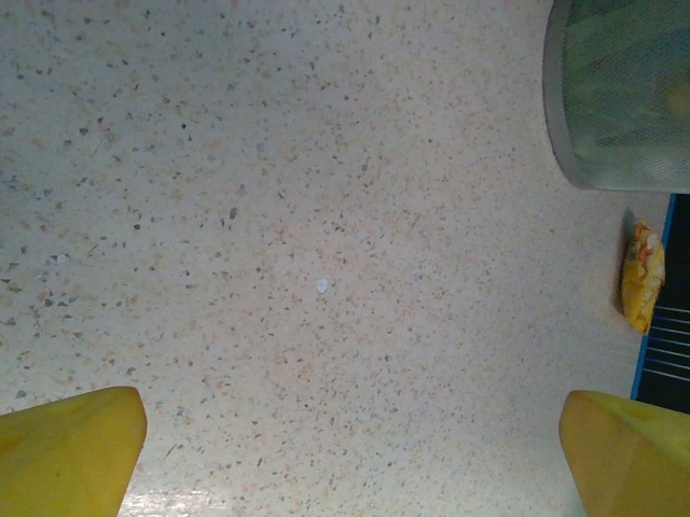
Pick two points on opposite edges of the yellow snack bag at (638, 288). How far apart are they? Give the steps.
Physical size ≈ 11.8 cm
Edge pixels: (628, 321), (655, 233)
Apparent size = sqrt((655 - 628)^2 + (321 - 233)^2) = 92 px
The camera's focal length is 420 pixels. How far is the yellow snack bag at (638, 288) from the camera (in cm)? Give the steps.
Depth = focal length * physical size / apparent size = 420 * 11.8 / 92 = 53.9 cm
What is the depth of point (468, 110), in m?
0.299
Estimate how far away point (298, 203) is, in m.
0.211
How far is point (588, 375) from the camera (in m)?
0.510
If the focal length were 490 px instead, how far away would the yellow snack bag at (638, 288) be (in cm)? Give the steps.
Depth = focal length * physical size / apparent size = 490 * 11.8 / 92 = 62.8 cm
